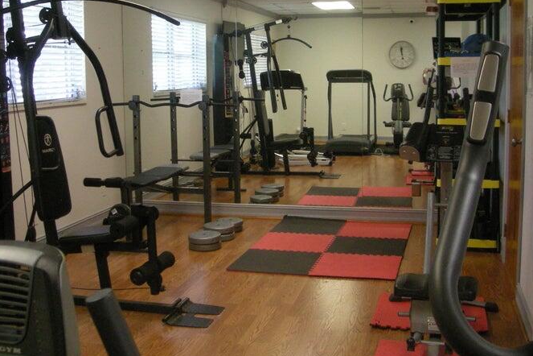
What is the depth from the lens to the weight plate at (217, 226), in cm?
578.0
